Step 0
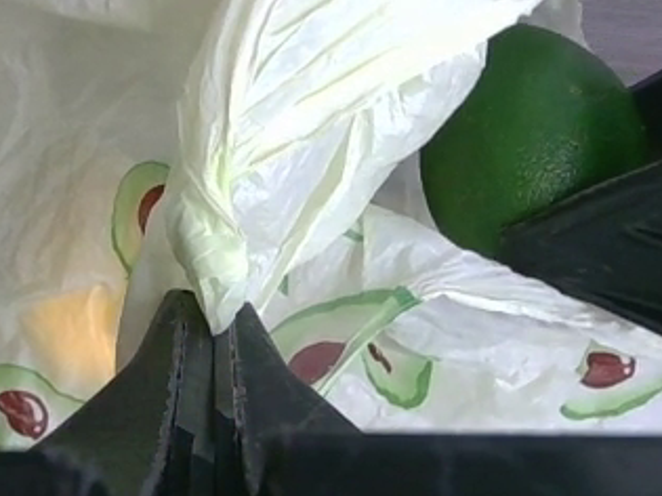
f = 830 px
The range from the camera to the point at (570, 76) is 24.0 cm.
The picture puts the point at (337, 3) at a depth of 14.9 cm.
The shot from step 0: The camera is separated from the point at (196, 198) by 13.3 cm.
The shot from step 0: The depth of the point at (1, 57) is 20.6 cm.
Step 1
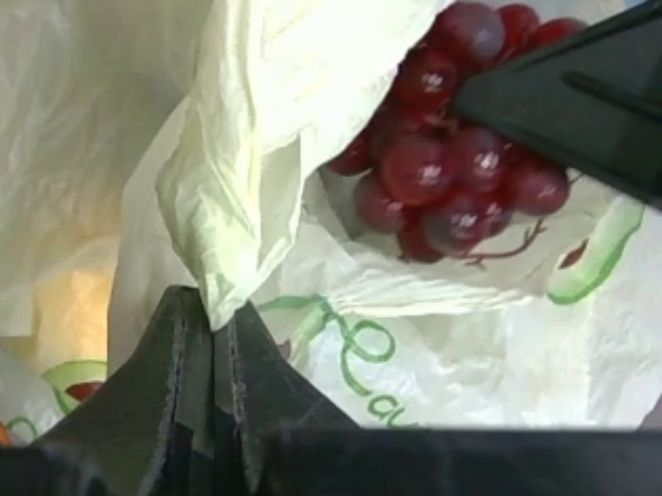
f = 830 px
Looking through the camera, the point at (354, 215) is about 27.2 cm away.
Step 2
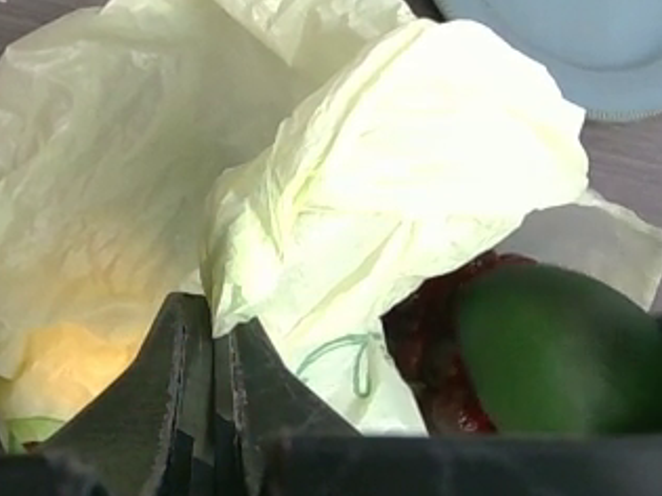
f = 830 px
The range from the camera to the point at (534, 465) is 3.5 cm.
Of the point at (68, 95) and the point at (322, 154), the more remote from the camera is the point at (68, 95).
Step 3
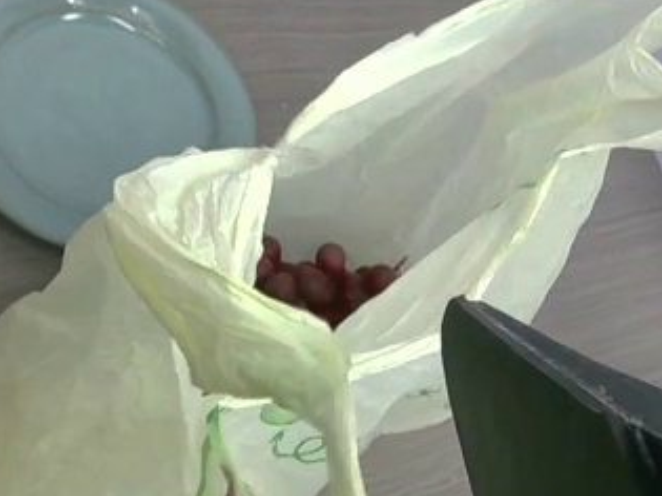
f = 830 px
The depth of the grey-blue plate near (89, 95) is 54.6 cm.
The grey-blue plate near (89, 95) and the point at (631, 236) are 52.1 cm apart.
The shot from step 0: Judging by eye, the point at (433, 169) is 24.9 cm from the camera.
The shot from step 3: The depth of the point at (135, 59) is 57.6 cm.
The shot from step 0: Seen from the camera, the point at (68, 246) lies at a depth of 21.8 cm.
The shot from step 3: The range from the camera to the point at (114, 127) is 54.7 cm.
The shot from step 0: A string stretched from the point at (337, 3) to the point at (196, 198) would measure 4.6 cm.
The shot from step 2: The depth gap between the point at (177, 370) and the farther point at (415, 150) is 4.9 cm.
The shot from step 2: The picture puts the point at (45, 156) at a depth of 18.7 cm.
